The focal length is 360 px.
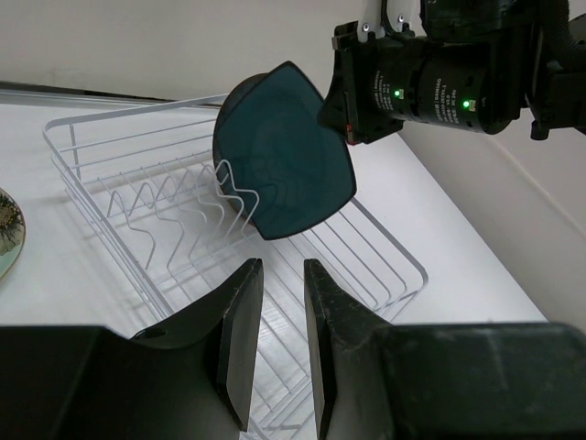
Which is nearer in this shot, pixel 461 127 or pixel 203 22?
pixel 461 127

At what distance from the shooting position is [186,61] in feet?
2.057

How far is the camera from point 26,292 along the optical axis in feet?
1.213

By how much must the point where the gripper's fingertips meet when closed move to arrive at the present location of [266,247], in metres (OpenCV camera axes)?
(-0.037, 0.018, 0.393)

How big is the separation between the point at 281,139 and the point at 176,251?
201 mm

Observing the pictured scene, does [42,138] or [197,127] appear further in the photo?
[197,127]

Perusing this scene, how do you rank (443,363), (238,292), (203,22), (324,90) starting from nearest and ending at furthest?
(443,363)
(238,292)
(203,22)
(324,90)

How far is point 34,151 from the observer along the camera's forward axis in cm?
47.8

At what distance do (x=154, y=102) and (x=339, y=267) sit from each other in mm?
444

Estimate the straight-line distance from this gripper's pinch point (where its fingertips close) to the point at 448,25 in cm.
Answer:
17.8

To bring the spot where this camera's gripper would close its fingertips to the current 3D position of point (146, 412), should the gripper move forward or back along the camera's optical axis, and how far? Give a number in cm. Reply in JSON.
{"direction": "back", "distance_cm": 10.3}

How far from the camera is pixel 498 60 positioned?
0.211 metres

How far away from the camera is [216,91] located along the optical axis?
2.315 feet

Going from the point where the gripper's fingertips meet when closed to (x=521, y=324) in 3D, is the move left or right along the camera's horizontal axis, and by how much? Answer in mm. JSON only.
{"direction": "right", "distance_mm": 28}

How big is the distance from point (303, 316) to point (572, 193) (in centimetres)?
61.7

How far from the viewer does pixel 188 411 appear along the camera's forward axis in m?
0.060

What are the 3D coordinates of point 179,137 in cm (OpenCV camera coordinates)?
(-20.0, -15.1, 61.2)

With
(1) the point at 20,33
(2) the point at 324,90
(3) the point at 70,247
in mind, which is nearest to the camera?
(3) the point at 70,247

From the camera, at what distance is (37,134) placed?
0.498 m

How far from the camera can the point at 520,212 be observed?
0.795 m

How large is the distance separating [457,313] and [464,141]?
46.4cm

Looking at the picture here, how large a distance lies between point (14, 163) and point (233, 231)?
29.5 cm

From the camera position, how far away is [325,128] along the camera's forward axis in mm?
382

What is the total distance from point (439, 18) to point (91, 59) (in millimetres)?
548

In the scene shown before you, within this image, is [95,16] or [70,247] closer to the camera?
[70,247]

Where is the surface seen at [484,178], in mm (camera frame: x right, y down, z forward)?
(453, -112, 852)

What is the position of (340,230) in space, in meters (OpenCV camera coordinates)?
(0.078, 0.009, 0.632)
